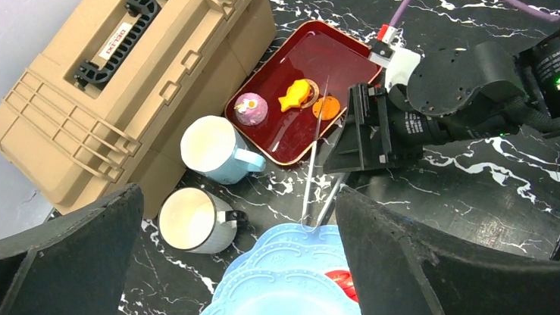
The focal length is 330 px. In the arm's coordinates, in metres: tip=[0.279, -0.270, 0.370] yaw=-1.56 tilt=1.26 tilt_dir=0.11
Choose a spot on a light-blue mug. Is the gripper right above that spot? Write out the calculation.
Light-blue mug: at (217, 155)
Spot straight below the gripper: (316, 250)
Offset right in the picture ~ -0.112 m
Offset up in the picture ~ 0.119 m
Picture right, in the arm's axes = (cos(yaw), sin(yaw)) = (cos(-1.56), sin(-1.56)) = (0.011, -1.000)
Picture up, in the arm's axes = (-sin(yaw), cos(yaw)) = (1.000, 0.011)
Move = offset right * picture right + offset up * picture up = -0.112 * (0.011, -1.000) + 0.119 * (1.000, 0.011) = (0.118, 0.113) m
New position = tip + move = (0.279, -0.270) + (0.118, 0.113) = (0.397, -0.157) m
Distance to move = sqrt(0.118**2 + 0.113**2) = 0.163 m
Lined up (within 0.02 m)? 0.163 >= 0.02, so no
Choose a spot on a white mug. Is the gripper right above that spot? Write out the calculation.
White mug: at (198, 219)
Spot straight below the gripper: (316, 250)
Offset right in the picture ~ -0.143 m
Offset up in the picture ~ 0.037 m
Picture right, in the arm's axes = (cos(yaw), sin(yaw)) = (cos(-1.56), sin(-1.56)) = (0.011, -1.000)
Picture up, in the arm's axes = (-sin(yaw), cos(yaw)) = (1.000, 0.011)
Move = offset right * picture right + offset up * picture up = -0.143 * (0.011, -1.000) + 0.037 * (1.000, 0.011) = (0.035, 0.143) m
New position = tip + move = (0.279, -0.270) + (0.035, 0.143) = (0.314, -0.127) m
Distance to move = sqrt(0.035**2 + 0.143**2) = 0.147 m
Lined up (within 0.02 m)? 0.147 >= 0.02, so no
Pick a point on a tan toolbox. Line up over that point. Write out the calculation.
Tan toolbox: at (149, 57)
Spot straight below the gripper: (316, 250)
Offset right in the picture ~ -0.160 m
Offset up in the picture ~ 0.214 m
Picture right, in the arm's axes = (cos(yaw), sin(yaw)) = (cos(-1.56), sin(-1.56)) = (0.011, -1.000)
Picture up, in the arm's axes = (-sin(yaw), cos(yaw)) = (1.000, 0.011)
Move = offset right * picture right + offset up * picture up = -0.160 * (0.011, -1.000) + 0.214 * (1.000, 0.011) = (0.212, 0.162) m
New position = tip + move = (0.279, -0.270) + (0.212, 0.162) = (0.491, -0.108) m
Distance to move = sqrt(0.212**2 + 0.162**2) = 0.267 m
Lined up before the move (within 0.02 m)? 0.267 >= 0.02, so no
